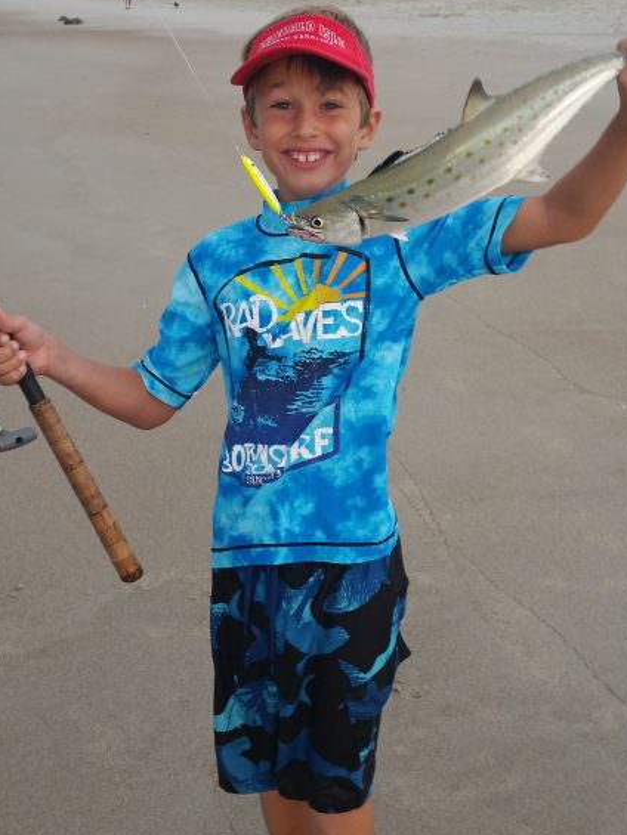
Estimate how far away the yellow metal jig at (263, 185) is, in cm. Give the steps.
Edge pixels: (242, 155), (279, 215)
Actual size: about 12.1 cm
Apparent size = sqrt((279 - 242)^2 + (215 - 155)^2) = 70 px
Focal length: about 1080 px
Depth = focal length * actual size / apparent size = 1080 * 12.1 / 70 = 186.7 cm
